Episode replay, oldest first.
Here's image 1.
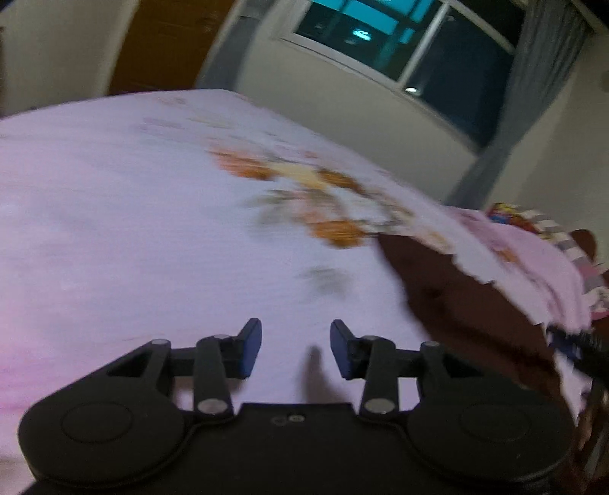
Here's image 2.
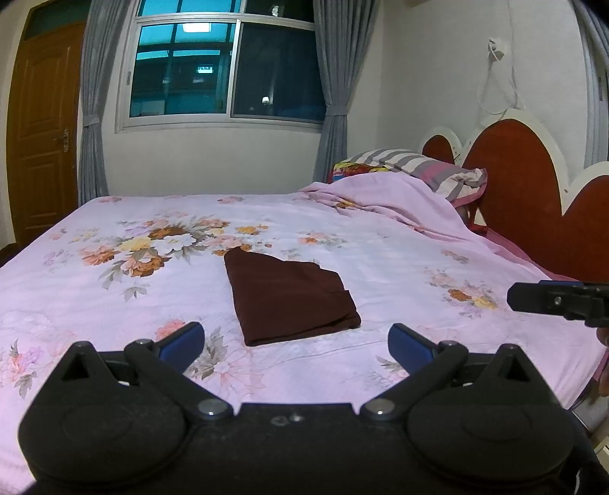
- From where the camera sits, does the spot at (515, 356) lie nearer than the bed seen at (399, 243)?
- yes
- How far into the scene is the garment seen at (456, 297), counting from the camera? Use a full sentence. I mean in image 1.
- Seen from the camera, the garment seen at (456, 297) lies at a depth of 0.35 meters.
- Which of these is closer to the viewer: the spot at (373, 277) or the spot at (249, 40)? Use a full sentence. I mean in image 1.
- For the spot at (373, 277) versus the spot at (249, 40), closer to the camera is the spot at (373, 277).
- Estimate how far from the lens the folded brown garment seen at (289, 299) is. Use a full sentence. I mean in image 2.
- Looking through the camera, the folded brown garment seen at (289, 299) is about 0.52 meters away.
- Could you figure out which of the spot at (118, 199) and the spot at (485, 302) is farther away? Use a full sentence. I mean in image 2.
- Between the spot at (485, 302) and the spot at (118, 199), the one that lies farther from the camera is the spot at (118, 199).
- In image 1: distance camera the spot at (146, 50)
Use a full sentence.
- Looking through the camera, the spot at (146, 50) is about 1.33 meters away.
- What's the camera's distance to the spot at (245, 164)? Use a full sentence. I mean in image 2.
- Seen from the camera, the spot at (245, 164) lies at a depth of 1.98 meters.
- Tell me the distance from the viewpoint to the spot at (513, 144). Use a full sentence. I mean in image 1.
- From where the picture was taken, the spot at (513, 144) is about 1.40 meters away.
